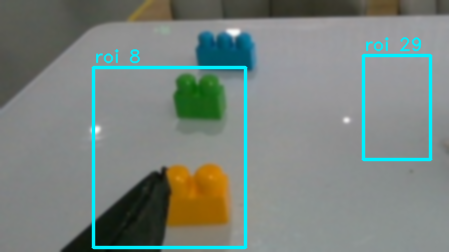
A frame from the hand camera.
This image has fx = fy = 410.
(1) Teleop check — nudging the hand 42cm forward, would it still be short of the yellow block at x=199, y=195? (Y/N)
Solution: N
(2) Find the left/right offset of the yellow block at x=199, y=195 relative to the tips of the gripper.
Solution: left: 9.0cm
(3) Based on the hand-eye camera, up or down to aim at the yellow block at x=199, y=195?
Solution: down
